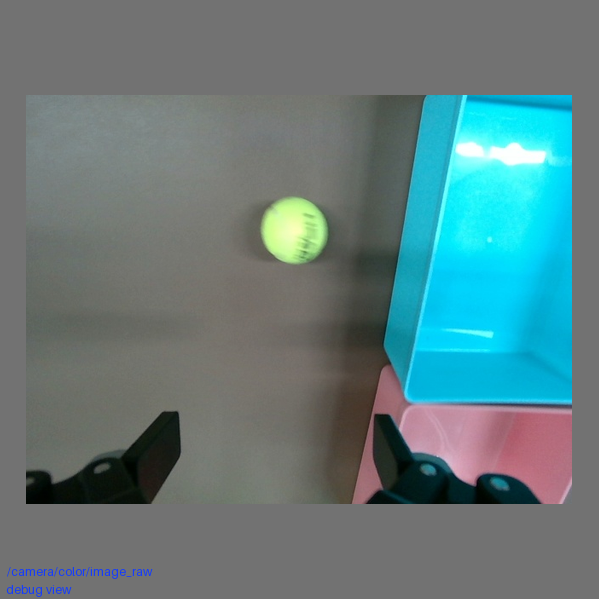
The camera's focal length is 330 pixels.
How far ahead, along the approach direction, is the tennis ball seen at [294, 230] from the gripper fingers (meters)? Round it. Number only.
0.17
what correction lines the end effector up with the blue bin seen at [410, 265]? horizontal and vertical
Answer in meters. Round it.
right: 0.13; up: 0.07
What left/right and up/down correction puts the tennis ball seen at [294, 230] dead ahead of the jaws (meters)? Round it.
right: 0.01; up: 0.11
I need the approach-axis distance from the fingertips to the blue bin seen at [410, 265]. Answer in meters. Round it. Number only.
0.20
